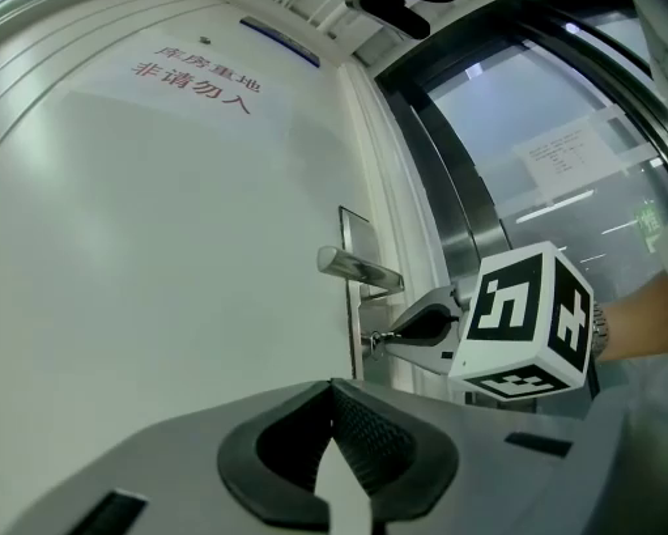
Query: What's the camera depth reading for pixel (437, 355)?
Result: 15.4 centimeters
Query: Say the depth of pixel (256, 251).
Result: 18.3 centimeters
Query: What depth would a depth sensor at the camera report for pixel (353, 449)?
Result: 7.3 centimeters
